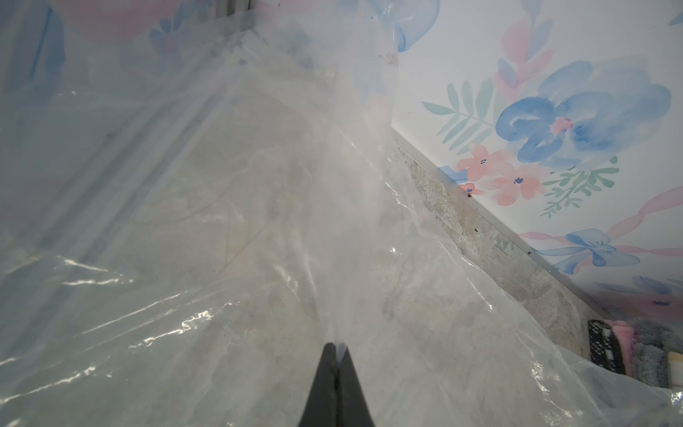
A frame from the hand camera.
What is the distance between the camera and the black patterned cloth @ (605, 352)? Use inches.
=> around 18.2 inches
